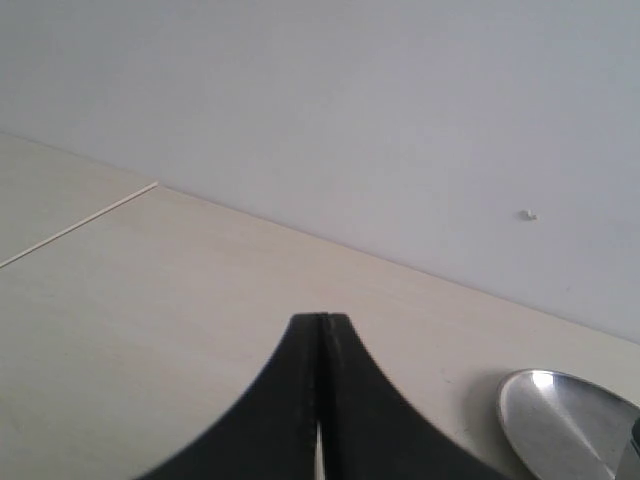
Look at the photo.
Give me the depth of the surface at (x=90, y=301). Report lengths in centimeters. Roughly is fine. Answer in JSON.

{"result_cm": 46}

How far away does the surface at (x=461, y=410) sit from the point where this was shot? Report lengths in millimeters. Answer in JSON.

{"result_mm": 456}

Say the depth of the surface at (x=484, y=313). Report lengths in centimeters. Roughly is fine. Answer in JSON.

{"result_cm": 64}

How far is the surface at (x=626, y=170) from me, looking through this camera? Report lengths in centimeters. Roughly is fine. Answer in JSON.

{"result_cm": 58}

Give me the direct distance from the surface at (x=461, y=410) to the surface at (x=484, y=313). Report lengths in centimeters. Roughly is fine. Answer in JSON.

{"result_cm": 21}

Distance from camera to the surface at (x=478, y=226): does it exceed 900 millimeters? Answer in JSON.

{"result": false}

